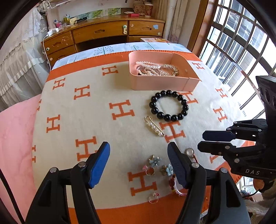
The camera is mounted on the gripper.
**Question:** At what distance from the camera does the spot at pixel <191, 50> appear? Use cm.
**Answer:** 70.9 centimetres, roughly.

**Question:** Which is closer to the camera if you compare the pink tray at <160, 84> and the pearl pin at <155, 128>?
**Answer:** The pearl pin is nearer the lens.

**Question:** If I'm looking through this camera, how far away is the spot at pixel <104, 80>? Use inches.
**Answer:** 10.6 inches.

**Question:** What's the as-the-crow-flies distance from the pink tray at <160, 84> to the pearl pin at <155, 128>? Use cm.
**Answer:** Straight line: 10.9 centimetres.

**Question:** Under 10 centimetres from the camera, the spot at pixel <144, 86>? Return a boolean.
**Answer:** False

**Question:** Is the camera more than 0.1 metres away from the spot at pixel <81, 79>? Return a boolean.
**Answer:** True

